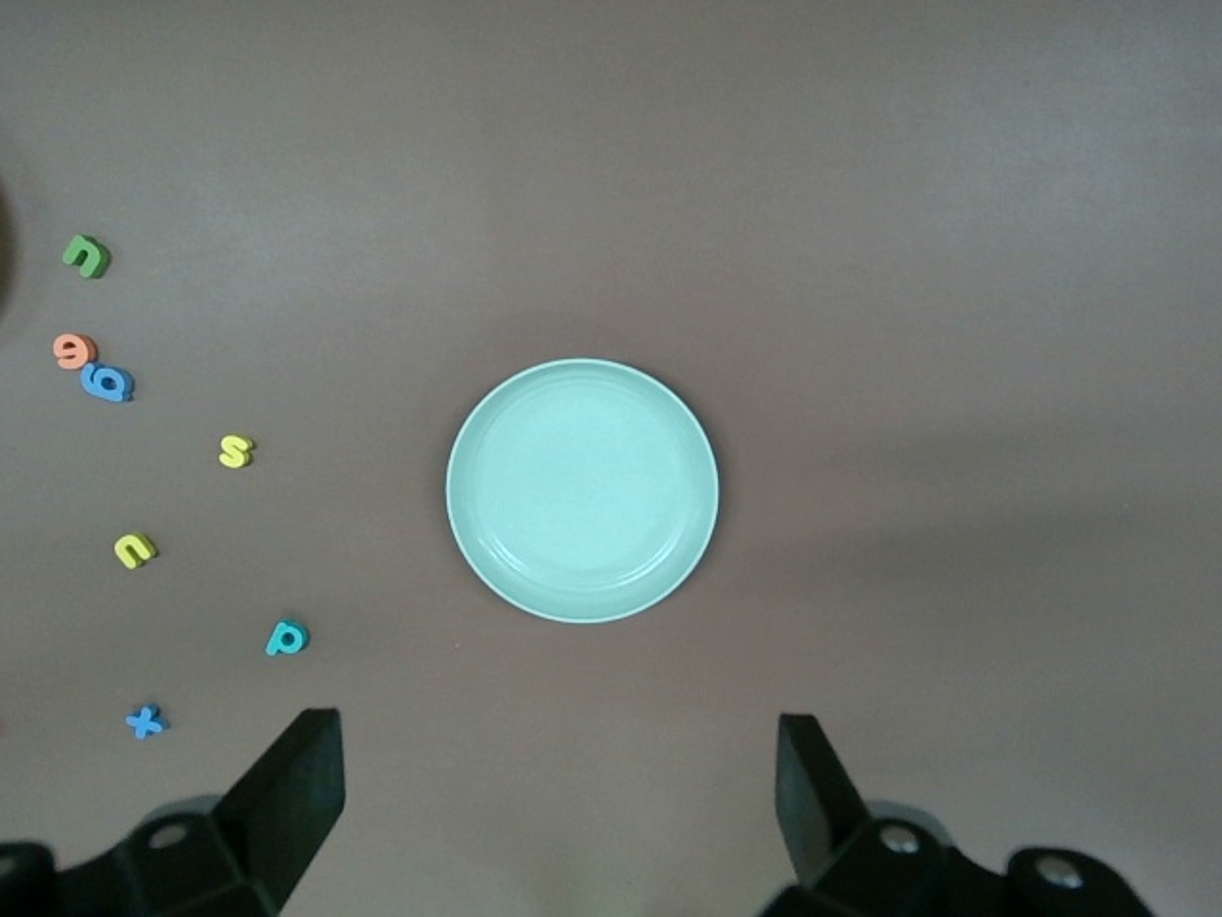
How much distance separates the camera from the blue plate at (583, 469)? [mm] Somewhere near 555 mm.
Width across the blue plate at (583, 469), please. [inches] Somewhere near 7.8 in.
